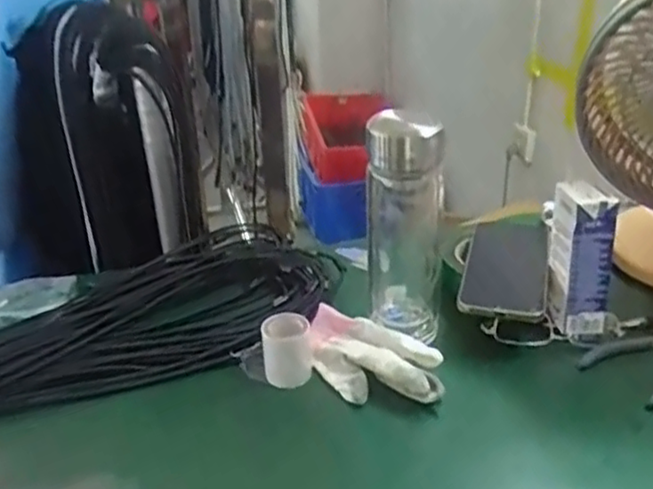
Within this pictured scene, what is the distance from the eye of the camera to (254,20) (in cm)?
130.4

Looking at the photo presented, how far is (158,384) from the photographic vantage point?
62.1cm

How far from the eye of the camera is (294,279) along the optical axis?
71.7 cm

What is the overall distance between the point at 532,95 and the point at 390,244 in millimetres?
1291

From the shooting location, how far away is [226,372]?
622 millimetres

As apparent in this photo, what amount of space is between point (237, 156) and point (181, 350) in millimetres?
743

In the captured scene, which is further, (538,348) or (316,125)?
(316,125)

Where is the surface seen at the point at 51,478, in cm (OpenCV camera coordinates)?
(-21.3, 18.1, 54.1)

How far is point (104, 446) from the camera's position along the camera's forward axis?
567 mm

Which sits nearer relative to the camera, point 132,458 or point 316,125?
point 132,458

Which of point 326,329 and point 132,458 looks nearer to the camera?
point 132,458

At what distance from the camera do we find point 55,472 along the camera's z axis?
1.792 ft

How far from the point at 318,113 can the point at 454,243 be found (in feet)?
6.405

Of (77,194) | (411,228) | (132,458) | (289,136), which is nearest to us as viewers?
(132,458)

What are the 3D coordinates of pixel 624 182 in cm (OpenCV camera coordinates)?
(30.2, -6.2, 70.7)

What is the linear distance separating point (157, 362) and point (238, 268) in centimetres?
13.7

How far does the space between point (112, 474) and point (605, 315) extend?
1.472 feet

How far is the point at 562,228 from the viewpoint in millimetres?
637

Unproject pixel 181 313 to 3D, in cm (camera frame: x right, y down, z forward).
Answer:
(-14.6, 6.9, 70.1)

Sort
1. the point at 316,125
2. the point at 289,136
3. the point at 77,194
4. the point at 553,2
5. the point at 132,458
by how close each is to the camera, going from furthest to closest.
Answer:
1. the point at 316,125
2. the point at 553,2
3. the point at 289,136
4. the point at 77,194
5. the point at 132,458

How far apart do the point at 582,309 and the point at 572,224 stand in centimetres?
8.3

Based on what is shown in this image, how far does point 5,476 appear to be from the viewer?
0.539 metres

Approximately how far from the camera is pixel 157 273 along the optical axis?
742 millimetres
